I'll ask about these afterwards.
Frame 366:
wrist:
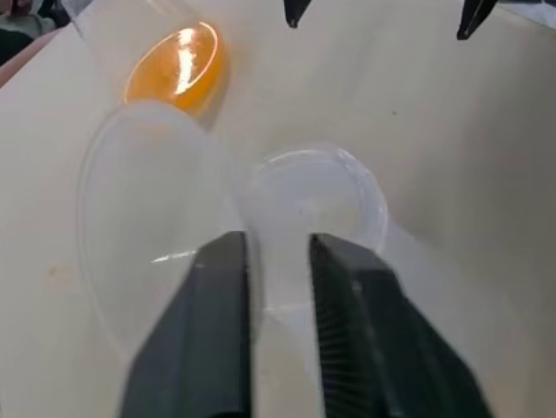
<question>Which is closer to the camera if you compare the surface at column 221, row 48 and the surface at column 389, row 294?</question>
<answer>The surface at column 389, row 294</answer>
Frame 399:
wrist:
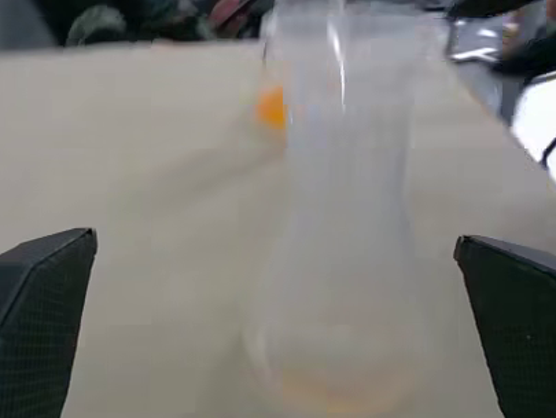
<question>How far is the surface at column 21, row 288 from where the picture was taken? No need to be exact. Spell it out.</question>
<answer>Three inches</answer>
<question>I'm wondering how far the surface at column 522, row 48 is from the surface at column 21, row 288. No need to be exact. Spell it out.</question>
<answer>Fourteen inches</answer>
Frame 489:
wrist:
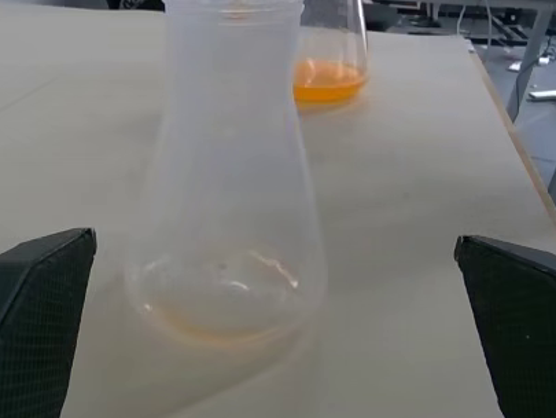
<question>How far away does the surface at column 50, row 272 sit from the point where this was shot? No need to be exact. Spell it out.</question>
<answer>Three inches</answer>
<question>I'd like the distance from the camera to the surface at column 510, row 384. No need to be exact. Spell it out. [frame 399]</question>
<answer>Three inches</answer>
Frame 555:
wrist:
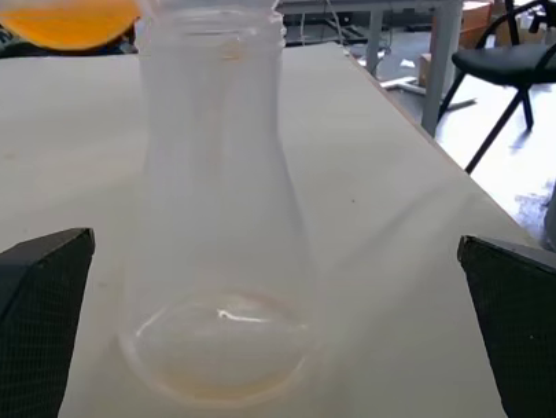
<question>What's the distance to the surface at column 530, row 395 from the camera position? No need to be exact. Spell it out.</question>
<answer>Three inches</answer>
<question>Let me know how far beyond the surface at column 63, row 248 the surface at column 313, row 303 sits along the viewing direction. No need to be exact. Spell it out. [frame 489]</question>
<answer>Six inches</answer>
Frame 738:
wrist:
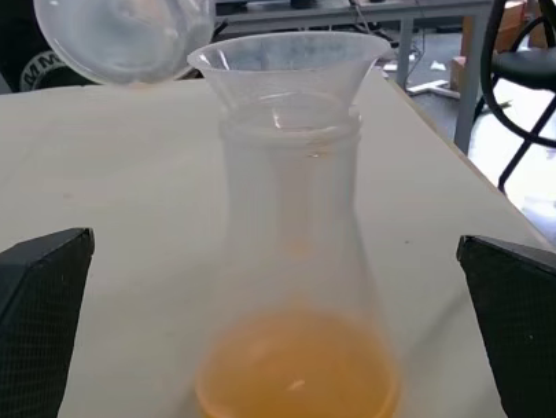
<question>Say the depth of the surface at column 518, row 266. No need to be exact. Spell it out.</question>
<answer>Three inches</answer>
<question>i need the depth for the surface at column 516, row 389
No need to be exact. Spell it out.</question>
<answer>Three inches</answer>
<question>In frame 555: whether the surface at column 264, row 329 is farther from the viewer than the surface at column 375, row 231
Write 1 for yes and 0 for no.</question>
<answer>0</answer>
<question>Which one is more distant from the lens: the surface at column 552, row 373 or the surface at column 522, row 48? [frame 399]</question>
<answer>The surface at column 522, row 48</answer>
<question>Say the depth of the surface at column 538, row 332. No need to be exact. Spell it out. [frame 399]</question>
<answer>Three inches</answer>
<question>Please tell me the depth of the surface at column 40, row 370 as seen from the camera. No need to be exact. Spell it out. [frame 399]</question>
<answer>Three inches</answer>
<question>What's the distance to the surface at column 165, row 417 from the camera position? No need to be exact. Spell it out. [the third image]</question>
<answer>Seven inches</answer>
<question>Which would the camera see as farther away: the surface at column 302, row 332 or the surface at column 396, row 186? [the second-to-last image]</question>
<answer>The surface at column 396, row 186</answer>
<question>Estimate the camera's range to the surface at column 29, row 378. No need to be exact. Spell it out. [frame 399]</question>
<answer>Three inches</answer>
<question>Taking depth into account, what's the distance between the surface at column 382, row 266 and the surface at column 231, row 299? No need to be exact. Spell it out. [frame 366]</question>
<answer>One inch</answer>
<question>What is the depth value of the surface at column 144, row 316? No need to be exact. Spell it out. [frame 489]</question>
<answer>Eight inches</answer>
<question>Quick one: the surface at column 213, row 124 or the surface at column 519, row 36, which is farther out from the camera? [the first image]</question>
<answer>The surface at column 213, row 124</answer>
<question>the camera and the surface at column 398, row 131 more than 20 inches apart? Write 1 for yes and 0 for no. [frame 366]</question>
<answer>0</answer>
